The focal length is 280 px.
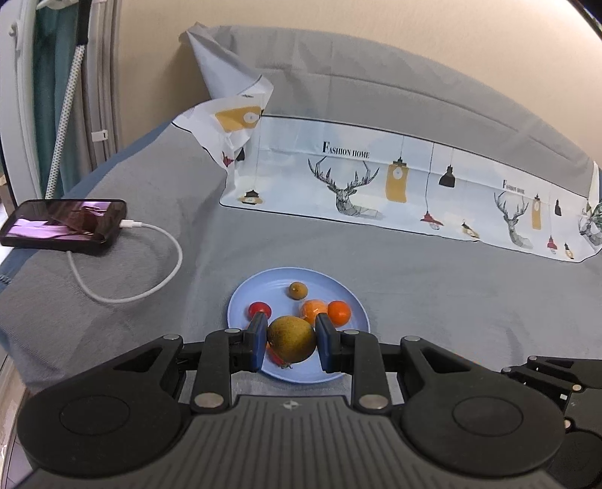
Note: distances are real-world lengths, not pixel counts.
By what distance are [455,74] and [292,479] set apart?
893 mm

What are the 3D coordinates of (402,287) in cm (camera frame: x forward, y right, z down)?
(48.6, 20.0, 6.6)

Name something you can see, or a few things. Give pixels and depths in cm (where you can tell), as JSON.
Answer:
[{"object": "blue plate", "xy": [241, 301], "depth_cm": 38.2}, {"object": "phone", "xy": [64, 224], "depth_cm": 21.1}, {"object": "white charging cable", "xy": [161, 284]}, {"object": "grey bed cover", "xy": [452, 293], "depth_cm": 48.6}, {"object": "yellow-green round fruit", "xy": [292, 339], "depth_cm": 12.5}, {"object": "printed deer-pattern cloth", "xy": [395, 188], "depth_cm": 72.0}]

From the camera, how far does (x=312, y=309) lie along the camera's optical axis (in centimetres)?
36.9

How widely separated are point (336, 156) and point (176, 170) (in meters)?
0.43

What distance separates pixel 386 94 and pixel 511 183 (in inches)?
20.57

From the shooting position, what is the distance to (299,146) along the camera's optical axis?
67.5 centimetres

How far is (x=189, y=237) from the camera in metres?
0.38

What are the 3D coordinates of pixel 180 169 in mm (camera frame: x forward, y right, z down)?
(398, -176, -128)

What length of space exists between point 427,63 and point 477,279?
57.7 centimetres

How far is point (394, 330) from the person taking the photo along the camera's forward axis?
404mm

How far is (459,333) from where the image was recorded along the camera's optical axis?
1.339 feet

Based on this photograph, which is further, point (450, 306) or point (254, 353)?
point (450, 306)

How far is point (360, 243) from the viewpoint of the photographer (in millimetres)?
568

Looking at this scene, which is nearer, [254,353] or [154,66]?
[254,353]

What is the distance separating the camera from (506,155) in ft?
2.19

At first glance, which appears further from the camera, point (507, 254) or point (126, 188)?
point (507, 254)

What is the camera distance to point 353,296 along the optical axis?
1.355 ft
